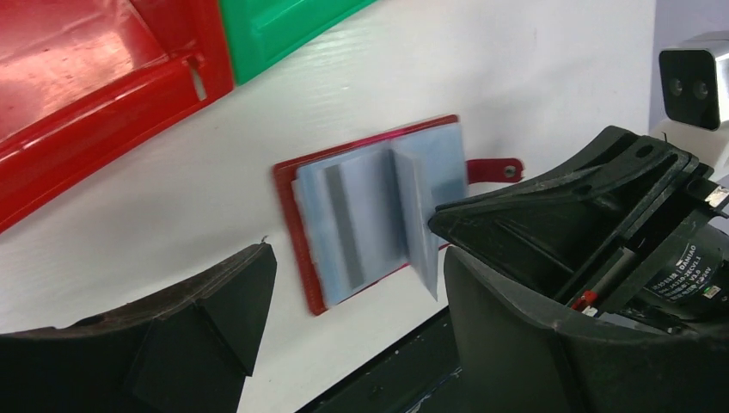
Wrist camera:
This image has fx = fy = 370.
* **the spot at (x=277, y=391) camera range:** 24 centimetres
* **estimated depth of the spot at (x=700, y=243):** 19 centimetres
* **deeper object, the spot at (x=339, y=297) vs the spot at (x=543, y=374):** the spot at (x=339, y=297)
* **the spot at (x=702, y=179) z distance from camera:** 17 centimetres
